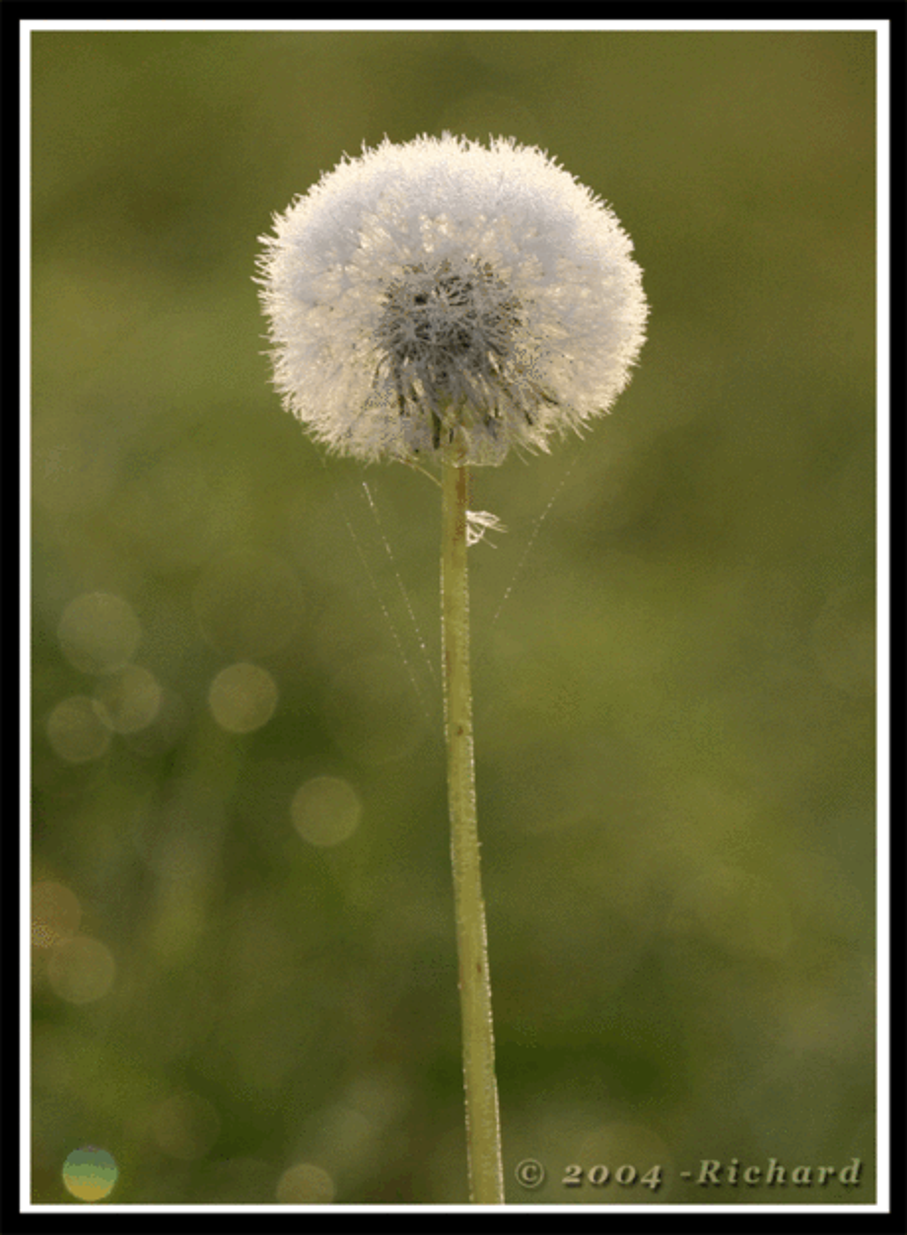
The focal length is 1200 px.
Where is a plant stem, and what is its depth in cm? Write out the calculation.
Location: (466, 851)
Opposite edges: (448, 460), (484, 1200)
Span in the image = √((484 - 448)² + (1200 - 460)²) = 741 px
True span ≈ 8.7 cm
Depth = focal length × true span / span in the image = 1200 × 8.7 / 741 = 14.1 cm
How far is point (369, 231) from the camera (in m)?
0.146
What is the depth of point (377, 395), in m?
0.150
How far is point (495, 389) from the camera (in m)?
0.148
